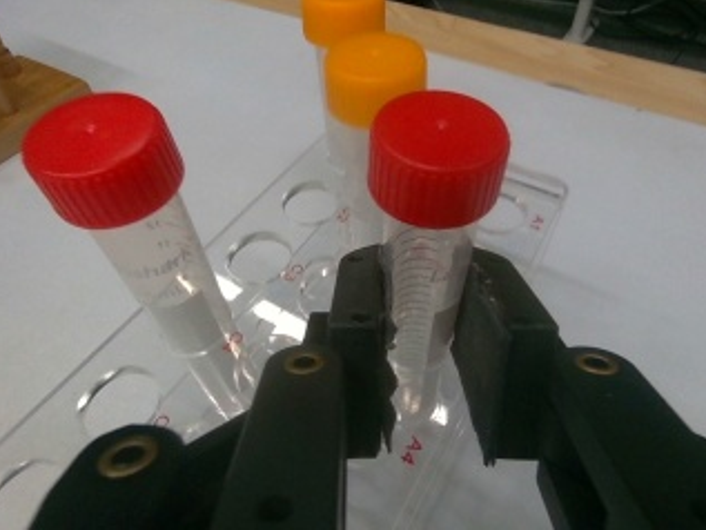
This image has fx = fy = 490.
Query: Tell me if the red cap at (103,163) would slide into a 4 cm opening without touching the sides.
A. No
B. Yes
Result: B.
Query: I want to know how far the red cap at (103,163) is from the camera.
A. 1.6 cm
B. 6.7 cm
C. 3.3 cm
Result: B.
